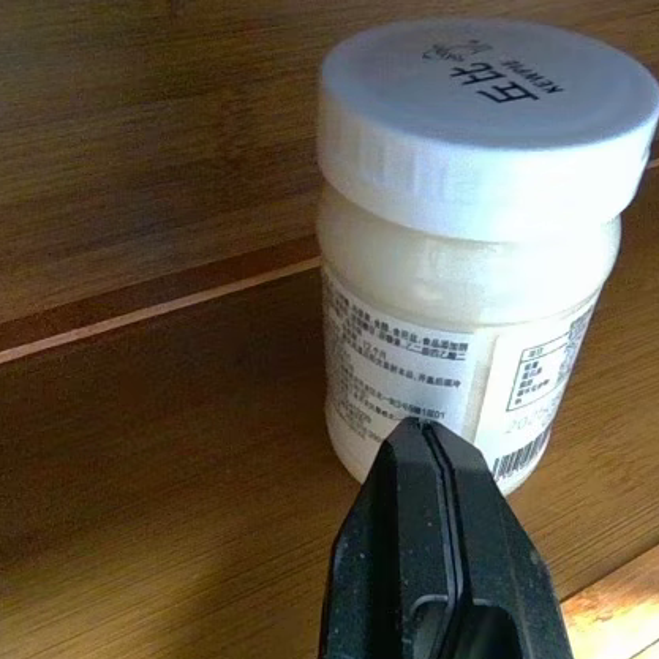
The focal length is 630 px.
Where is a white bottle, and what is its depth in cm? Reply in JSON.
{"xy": [484, 146], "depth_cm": 8.9}
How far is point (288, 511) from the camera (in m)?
0.156
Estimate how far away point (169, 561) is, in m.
0.148
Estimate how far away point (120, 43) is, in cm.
16.3
